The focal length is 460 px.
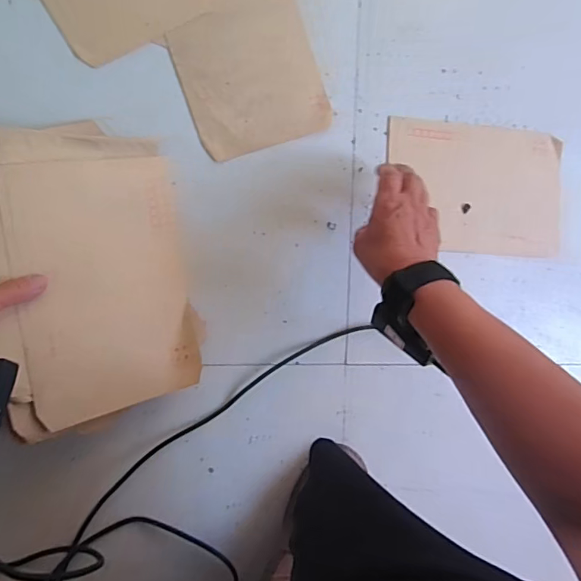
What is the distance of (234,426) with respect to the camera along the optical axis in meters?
0.52

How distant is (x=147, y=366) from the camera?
46.0 cm

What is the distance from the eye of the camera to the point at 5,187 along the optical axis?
1.291 ft

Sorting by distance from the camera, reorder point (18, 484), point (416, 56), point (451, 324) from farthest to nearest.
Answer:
point (416, 56) > point (18, 484) > point (451, 324)

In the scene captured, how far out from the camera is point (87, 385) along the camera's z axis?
1.398ft

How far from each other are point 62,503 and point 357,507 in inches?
12.08

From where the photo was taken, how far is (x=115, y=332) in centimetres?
44.6

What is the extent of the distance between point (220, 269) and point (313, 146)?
0.18 meters

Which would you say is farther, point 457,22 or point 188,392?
point 457,22

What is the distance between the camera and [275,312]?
0.52m

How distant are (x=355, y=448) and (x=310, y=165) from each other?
32.9cm

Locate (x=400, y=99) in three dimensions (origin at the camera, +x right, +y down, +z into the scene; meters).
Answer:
(0.131, -0.232, 0.543)

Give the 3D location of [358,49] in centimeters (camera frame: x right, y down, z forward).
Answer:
(8.0, -28.6, 52.5)

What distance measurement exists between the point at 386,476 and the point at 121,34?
1.880 feet

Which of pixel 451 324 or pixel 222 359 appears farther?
pixel 222 359

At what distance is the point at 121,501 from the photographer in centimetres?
47.7

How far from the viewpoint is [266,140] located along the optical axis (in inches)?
19.80

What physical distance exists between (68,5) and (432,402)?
58.9cm

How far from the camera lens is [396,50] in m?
0.54

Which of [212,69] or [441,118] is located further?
[441,118]

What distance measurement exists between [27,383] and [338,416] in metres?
0.33

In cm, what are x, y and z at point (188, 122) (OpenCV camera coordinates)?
(-11.2, -18.4, 47.7)

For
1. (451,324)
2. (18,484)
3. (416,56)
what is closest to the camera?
(451,324)
